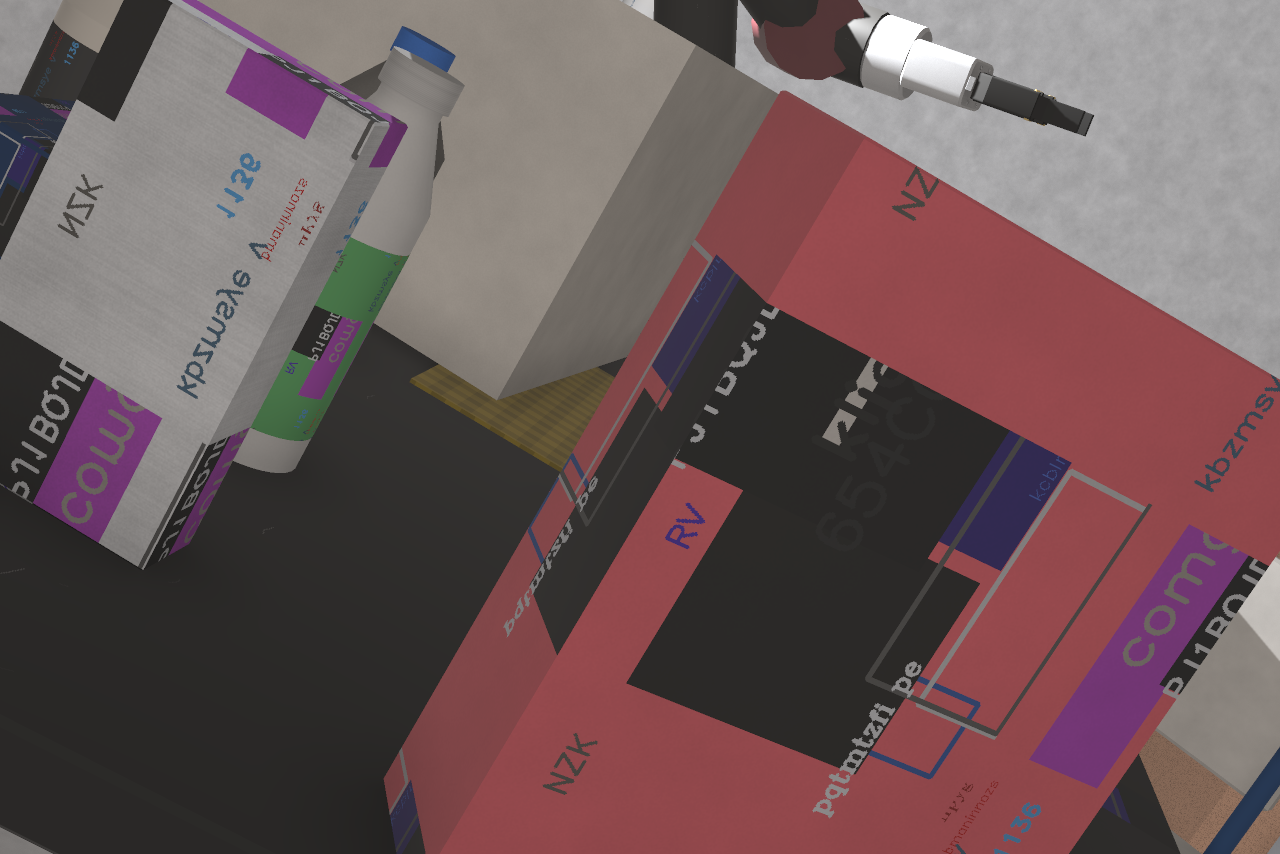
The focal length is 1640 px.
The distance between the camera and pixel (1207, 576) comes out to four hundred thirty-six millimetres.
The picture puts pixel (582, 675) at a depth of four hundred one millimetres.
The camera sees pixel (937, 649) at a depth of four hundred twenty-four millimetres.
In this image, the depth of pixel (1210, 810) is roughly three thousand eight hundred fifty-four millimetres.
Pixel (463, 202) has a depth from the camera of eight hundred ninety-six millimetres.
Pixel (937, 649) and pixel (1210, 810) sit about three thousand seven hundred fifty-three millimetres from each other.
